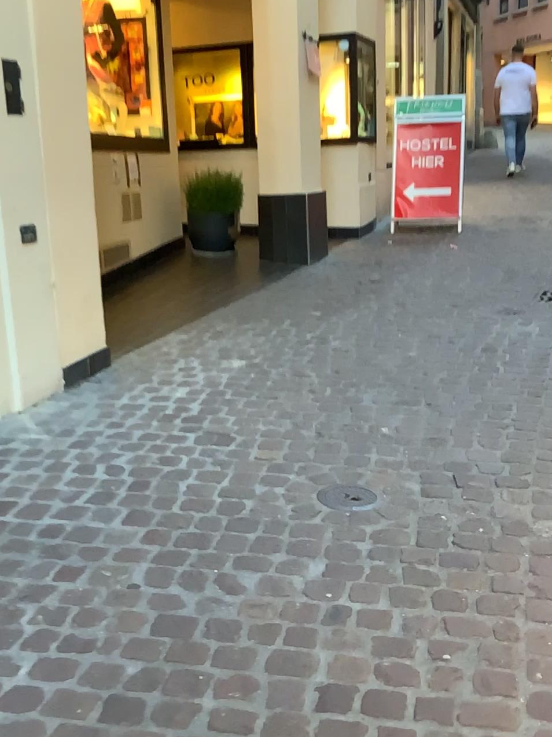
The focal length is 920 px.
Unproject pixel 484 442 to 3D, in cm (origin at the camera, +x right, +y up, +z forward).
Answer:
(76, -27, 335)

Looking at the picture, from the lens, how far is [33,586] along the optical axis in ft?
7.90

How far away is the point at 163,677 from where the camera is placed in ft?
6.58

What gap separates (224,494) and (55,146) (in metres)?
1.88

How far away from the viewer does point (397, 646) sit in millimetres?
2106

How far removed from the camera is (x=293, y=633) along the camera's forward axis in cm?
217

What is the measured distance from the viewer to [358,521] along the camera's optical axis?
2.76m

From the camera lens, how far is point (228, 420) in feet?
12.0

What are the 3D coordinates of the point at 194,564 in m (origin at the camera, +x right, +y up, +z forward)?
(-0.23, -0.54, 2.52)

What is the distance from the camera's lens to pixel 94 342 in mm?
4385

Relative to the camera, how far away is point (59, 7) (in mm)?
3960

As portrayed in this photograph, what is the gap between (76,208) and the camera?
4171mm

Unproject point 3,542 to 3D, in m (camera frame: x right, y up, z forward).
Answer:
(-0.79, -0.50, 2.65)
